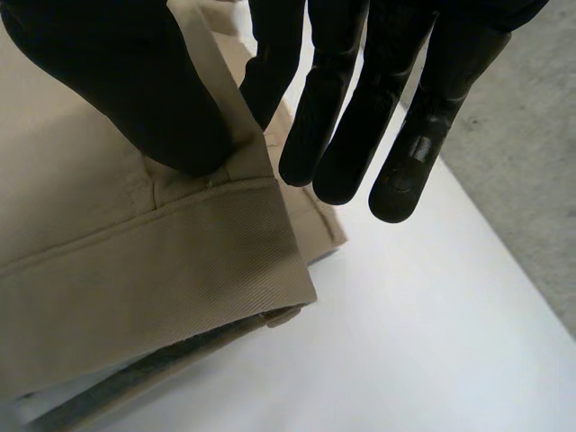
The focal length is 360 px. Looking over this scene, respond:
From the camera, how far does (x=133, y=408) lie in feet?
0.540

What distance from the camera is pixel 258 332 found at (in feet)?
0.739

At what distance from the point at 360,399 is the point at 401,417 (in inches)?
1.70

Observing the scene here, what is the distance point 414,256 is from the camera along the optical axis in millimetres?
379

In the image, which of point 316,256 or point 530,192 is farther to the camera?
point 530,192

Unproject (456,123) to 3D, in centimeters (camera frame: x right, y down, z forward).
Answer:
(29.5, -15.3, 60.5)

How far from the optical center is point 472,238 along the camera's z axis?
51.0 centimetres

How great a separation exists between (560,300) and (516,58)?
15.42 inches

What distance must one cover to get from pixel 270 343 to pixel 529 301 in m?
0.508

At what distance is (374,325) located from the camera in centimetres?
28.8

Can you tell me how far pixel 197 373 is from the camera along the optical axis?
0.620 feet

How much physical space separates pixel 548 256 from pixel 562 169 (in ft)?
0.462

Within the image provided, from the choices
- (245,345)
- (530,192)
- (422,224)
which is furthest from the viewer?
(530,192)

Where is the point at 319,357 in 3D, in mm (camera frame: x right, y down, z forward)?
(24, 99, 242)

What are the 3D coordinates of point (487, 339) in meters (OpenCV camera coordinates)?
(0.227, 0.142, 0.393)

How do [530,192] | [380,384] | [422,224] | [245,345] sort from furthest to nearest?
1. [530,192]
2. [422,224]
3. [380,384]
4. [245,345]

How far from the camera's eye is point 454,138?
611 millimetres

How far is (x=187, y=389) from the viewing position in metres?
0.182

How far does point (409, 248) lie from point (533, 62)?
1.235 ft

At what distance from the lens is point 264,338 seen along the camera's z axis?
0.733 ft

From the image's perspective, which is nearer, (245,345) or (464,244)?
(245,345)

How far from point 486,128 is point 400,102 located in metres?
0.153

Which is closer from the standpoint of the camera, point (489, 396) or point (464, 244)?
point (489, 396)
